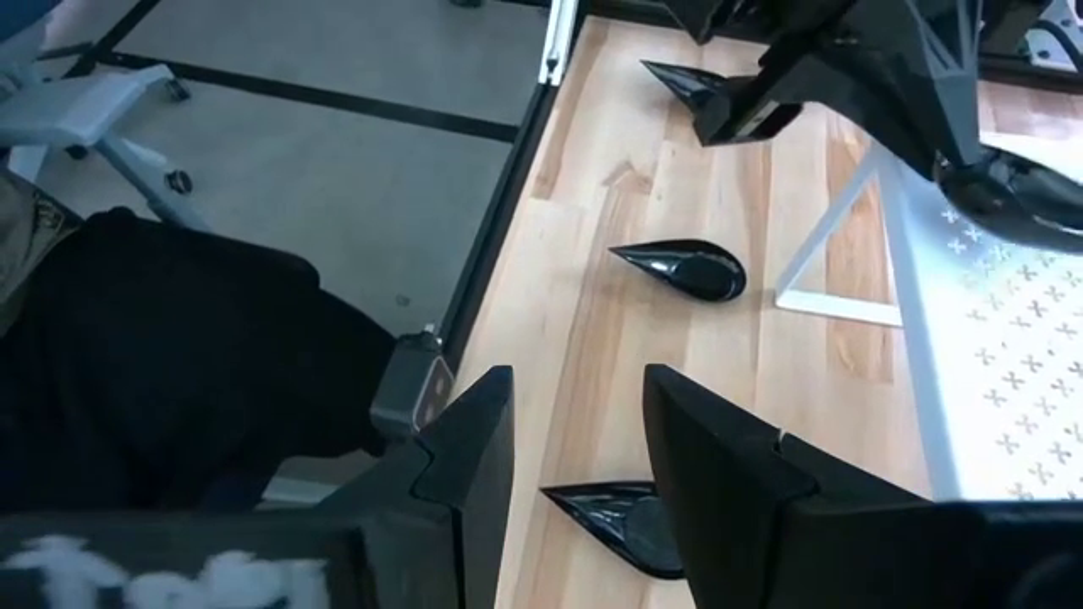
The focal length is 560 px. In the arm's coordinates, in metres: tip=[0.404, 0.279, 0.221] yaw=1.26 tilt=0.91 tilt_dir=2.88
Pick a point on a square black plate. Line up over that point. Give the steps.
Square black plate: pixel (630, 515)
Going straight down, the gripper lands at: (586, 550)
Error right in the picture ≈ 0.025 m
Error up in the picture ≈ 0.015 m
Picture right, in the arm's axes = (cos(yaw), sin(yaw)) = (cos(1.26), sin(1.26)) = (0.306, 0.952)
Picture up, in the arm's axes = (-sin(yaw), cos(yaw)) = (-0.952, 0.306)
Move = error right · picture right + error up · picture up = 0.025 · (0.306, 0.952) + 0.015 · (-0.952, 0.306) = (-0.007, 0.028) m
Goal = tip + move = (0.404, 0.279) + (-0.007, 0.028) = (0.397, 0.307) m
Length of the move = √((-0.007)² + 0.028²) = 0.029 m
Already lined up (within 0.02 m)? 0.029 ≥ 0.02, so no
